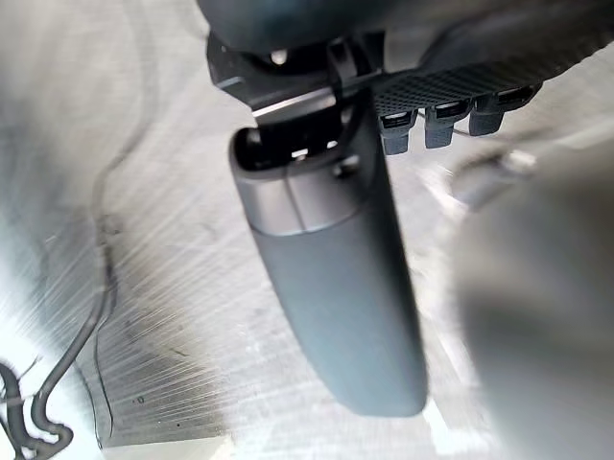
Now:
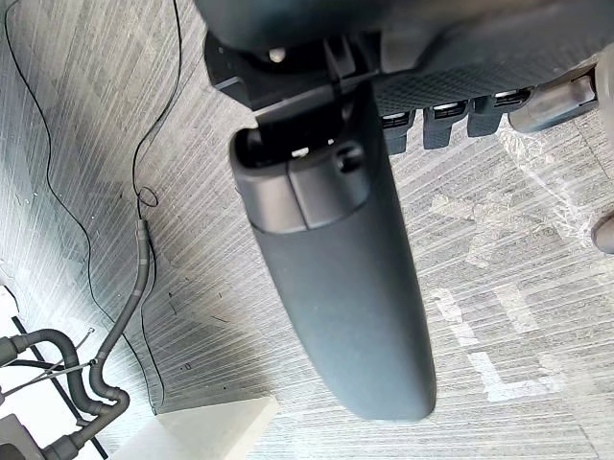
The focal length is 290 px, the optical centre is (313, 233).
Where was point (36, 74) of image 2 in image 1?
[3, 91]
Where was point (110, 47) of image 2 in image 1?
[81, 76]
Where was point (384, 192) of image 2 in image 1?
on the gripper
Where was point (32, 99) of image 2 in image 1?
out of view
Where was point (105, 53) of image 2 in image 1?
[74, 81]
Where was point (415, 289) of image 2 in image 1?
on the gripper
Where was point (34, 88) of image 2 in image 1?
out of view
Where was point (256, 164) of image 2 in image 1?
on the gripper
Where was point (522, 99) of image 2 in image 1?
on the gripper
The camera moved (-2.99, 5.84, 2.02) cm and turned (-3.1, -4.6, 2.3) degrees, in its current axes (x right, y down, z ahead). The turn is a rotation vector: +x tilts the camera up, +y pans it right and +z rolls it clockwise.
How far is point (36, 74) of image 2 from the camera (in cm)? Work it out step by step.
Match in image 1: (3, 91)
Lens distortion: too large to triangulate
Estimated depth ~ 95.7 cm
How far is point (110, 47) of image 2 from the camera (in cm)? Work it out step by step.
Match in image 1: (81, 76)
Lens distortion: small
Corrected for the turn = (81, 76) rotated by (3.1, 4.6, -2.3) degrees = (105, 74)
Disparity in y = 74 - 47 = 27 px
Pixels from centre = 74 - 233 = -159 px
Depth = (focal length * move down - pixels from centre * move ahead) / disparity = (290 * 5.84 - (-159) * 2.02) / 27 = (1693.6 - (-321.18)) / 27 = 2014.78 / 27 = 74.6 cm
